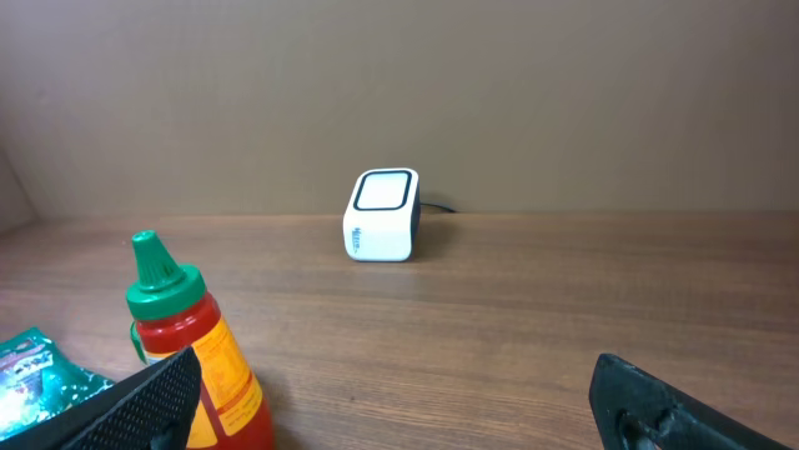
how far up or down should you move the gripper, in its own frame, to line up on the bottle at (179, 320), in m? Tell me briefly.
The gripper should go 0.068 m down.
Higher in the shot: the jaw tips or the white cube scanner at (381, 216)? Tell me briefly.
The white cube scanner at (381, 216) is higher in the shot.
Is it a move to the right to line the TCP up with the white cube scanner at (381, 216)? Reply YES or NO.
NO
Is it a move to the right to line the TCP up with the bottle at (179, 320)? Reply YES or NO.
NO
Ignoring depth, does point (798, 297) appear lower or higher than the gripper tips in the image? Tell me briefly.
Point (798, 297) is higher in the image.
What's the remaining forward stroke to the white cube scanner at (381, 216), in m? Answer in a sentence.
Looking down the gripper's axis, the fingertips are behind the white cube scanner at (381, 216) by 0.396 m.
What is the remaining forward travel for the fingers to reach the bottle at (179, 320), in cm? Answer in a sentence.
Measured along the approach axis, the fingertips are short of the bottle at (179, 320) by 10.5 cm.
